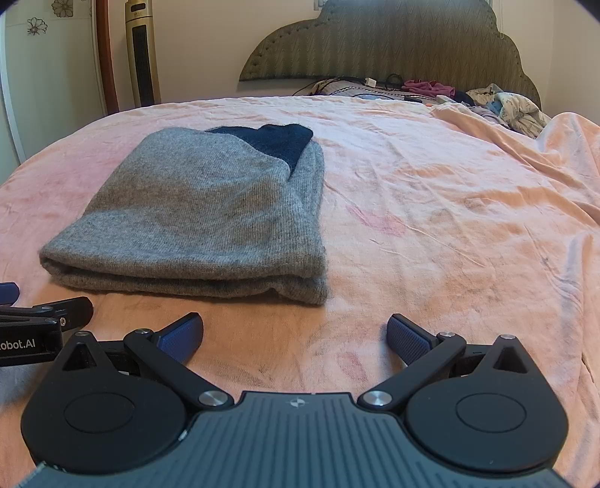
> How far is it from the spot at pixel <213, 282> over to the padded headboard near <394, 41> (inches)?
Approximately 60.5 in
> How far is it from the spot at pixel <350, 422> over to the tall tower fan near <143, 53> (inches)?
Approximately 55.3 in
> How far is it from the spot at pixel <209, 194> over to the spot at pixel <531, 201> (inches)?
Approximately 13.8 in
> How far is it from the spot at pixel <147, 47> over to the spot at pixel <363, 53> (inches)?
Approximately 41.0 in
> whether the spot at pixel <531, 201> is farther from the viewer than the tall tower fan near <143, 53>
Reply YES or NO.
NO
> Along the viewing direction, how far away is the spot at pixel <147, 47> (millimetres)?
Approximately 861 mm
